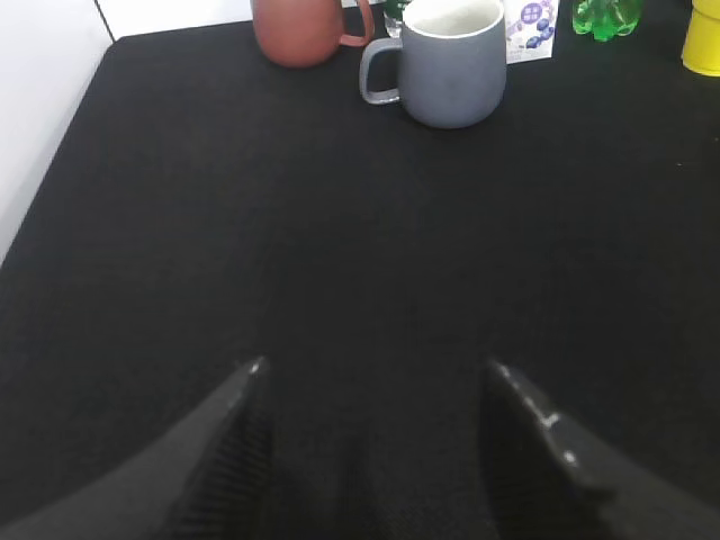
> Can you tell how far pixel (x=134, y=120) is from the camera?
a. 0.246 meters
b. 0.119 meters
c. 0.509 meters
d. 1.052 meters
c
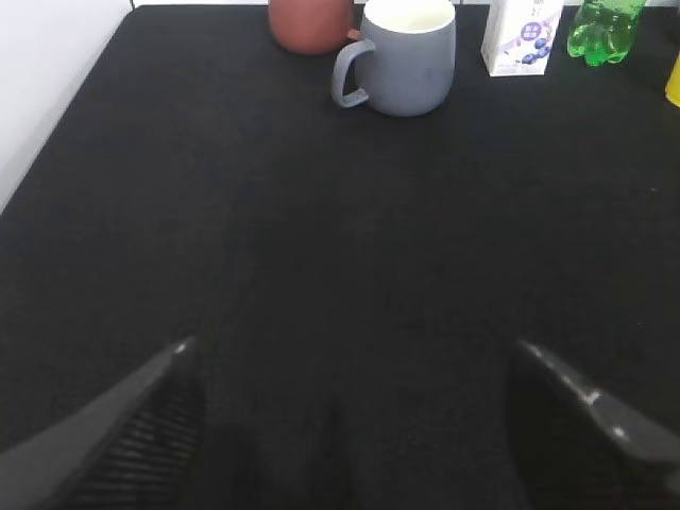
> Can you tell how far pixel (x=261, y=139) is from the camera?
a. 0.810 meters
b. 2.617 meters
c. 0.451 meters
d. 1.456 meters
c
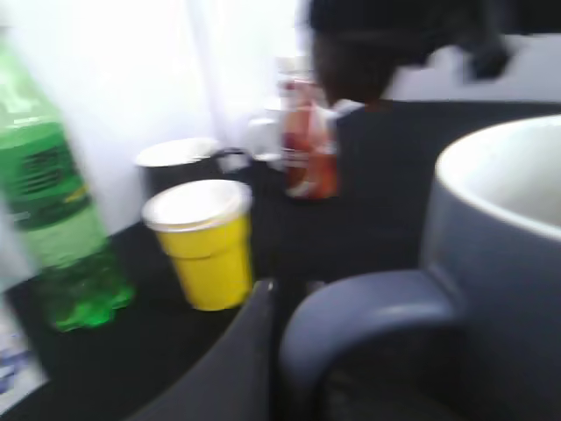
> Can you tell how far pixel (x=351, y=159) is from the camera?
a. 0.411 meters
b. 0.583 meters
b
